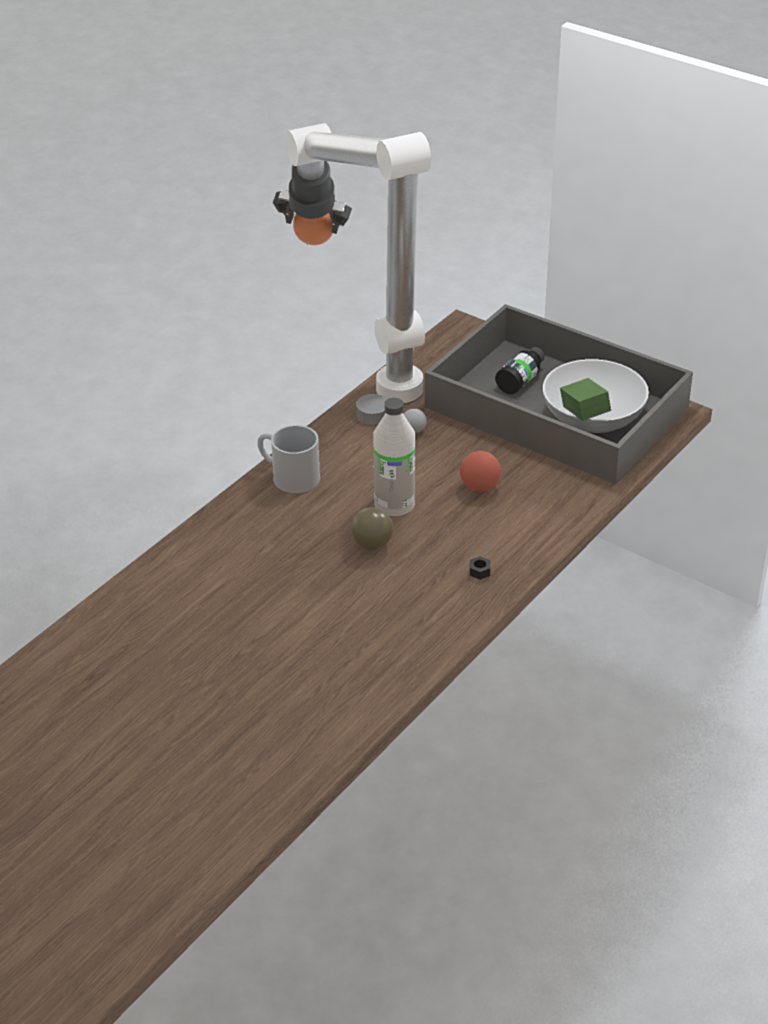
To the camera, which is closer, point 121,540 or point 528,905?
point 528,905

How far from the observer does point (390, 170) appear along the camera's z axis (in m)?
2.749

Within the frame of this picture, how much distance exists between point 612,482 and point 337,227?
0.775 m

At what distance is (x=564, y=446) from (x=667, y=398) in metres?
0.198

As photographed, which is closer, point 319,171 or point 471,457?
point 471,457

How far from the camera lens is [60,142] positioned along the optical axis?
534.8 centimetres

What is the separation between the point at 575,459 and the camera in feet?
9.529

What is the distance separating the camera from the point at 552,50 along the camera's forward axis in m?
5.813

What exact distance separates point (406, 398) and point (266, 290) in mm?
1723

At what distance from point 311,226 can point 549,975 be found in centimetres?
142.3

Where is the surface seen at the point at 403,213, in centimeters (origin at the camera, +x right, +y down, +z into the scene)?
(3.1, -48.2, 281.9)

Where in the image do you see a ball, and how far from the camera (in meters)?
(372, 528), 2.714 meters

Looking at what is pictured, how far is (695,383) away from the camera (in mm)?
3488

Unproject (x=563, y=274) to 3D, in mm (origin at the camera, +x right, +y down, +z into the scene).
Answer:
(365, -483, 3548)

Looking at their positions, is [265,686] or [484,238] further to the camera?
[484,238]

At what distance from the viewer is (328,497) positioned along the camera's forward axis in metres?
2.861

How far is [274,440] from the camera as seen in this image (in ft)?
9.390

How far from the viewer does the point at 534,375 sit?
3.089 metres
